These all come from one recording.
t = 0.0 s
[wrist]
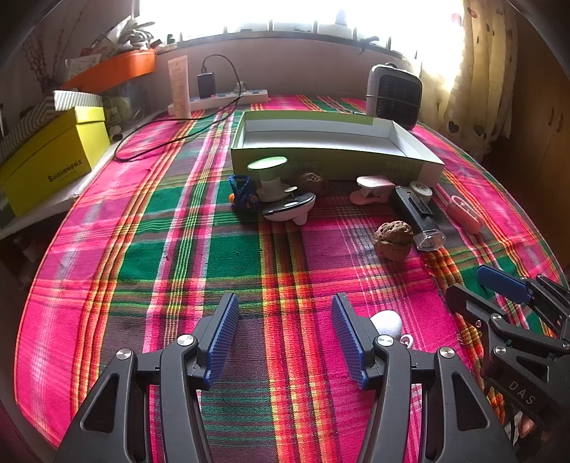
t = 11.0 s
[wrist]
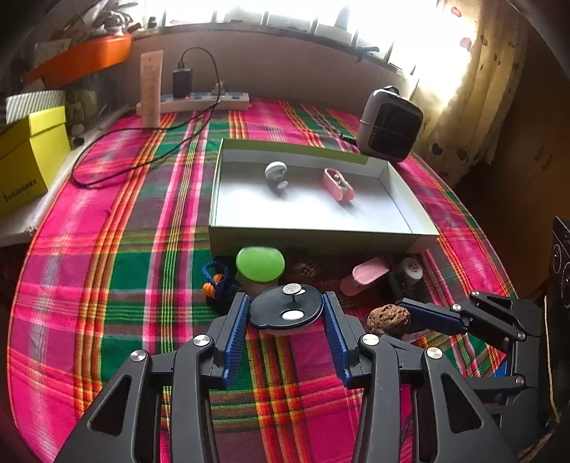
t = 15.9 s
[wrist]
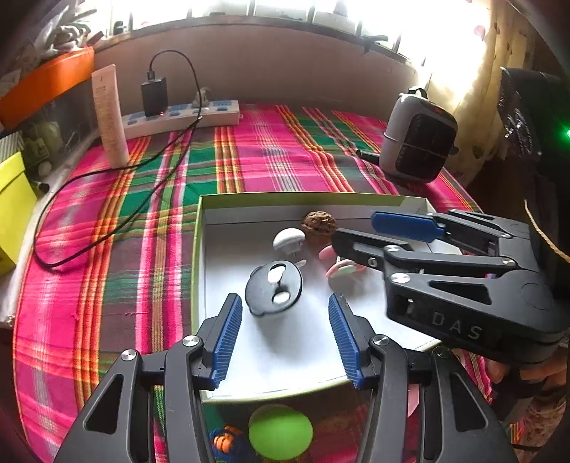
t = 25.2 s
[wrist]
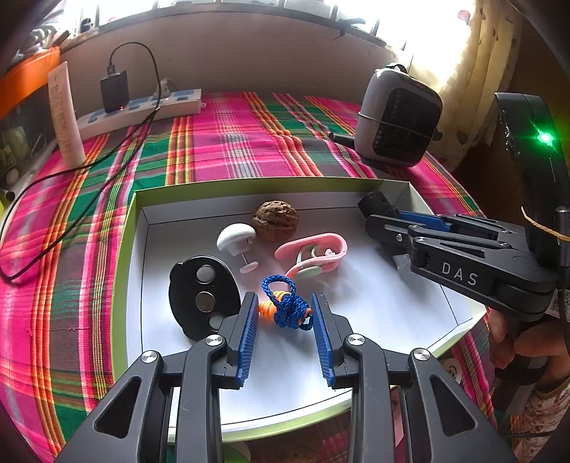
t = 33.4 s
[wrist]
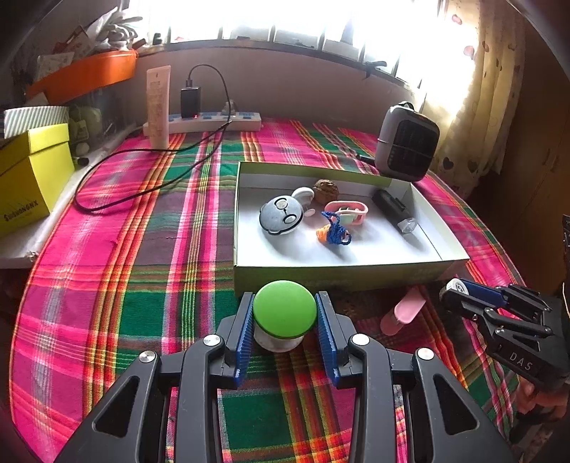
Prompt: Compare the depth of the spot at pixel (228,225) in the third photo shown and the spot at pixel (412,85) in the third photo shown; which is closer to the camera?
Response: the spot at pixel (228,225) in the third photo shown

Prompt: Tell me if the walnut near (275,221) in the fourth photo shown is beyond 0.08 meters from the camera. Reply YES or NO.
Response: YES

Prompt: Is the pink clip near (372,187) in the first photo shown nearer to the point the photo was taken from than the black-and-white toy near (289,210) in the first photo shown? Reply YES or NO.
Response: NO

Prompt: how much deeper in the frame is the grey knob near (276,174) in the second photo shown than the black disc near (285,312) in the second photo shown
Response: ~0.132 meters

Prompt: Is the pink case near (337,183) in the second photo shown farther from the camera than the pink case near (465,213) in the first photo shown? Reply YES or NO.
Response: YES

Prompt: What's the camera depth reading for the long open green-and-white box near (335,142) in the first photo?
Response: ~0.280 meters

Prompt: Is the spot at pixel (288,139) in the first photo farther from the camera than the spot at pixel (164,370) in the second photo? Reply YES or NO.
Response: YES

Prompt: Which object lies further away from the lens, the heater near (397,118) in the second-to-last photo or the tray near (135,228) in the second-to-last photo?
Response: the heater

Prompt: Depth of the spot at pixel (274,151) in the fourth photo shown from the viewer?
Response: ~0.236 meters

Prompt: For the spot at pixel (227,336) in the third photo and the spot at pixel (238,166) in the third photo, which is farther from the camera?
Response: the spot at pixel (238,166) in the third photo

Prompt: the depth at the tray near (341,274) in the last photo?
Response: ~0.147 meters

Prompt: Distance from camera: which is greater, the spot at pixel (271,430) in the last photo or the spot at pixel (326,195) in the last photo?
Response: the spot at pixel (326,195) in the last photo

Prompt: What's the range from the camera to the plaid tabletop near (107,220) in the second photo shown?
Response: ~0.171 meters

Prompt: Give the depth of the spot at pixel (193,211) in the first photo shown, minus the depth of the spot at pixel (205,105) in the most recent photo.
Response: -0.293 meters

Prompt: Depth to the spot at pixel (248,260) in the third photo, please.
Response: ~0.174 meters

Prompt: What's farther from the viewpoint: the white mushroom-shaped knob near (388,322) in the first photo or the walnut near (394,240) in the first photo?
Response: the walnut

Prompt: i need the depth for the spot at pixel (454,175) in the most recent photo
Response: ~0.653 meters

